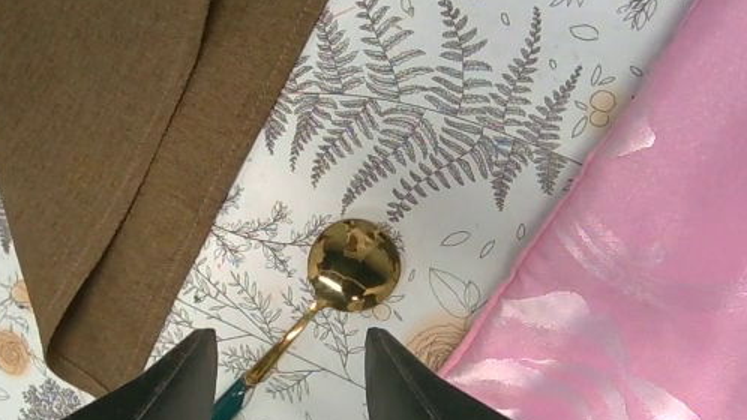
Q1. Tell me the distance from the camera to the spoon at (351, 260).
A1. Approximately 9.2 inches

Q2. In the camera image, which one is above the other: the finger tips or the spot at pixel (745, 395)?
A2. The finger tips

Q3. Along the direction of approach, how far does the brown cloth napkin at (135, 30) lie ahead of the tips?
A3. Approximately 7.5 inches

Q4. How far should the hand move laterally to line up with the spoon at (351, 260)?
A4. Right 0.9 inches

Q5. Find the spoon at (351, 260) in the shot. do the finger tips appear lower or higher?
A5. Lower

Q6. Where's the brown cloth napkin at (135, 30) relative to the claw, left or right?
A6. Left

